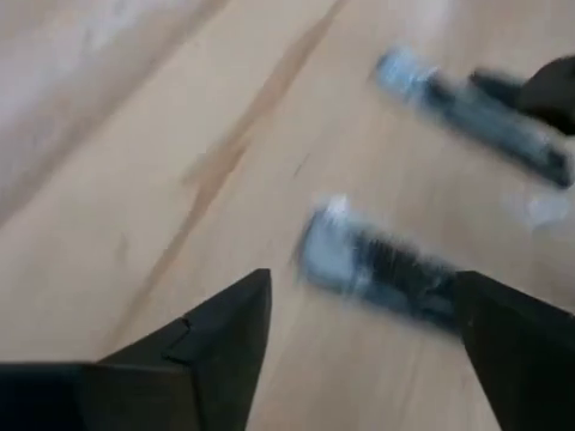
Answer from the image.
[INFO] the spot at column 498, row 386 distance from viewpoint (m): 0.081
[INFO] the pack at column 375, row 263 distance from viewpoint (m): 0.153
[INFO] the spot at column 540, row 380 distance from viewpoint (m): 0.067
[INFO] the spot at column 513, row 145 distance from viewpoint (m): 0.211
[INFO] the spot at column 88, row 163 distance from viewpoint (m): 0.142
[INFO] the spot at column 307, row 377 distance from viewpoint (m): 0.127
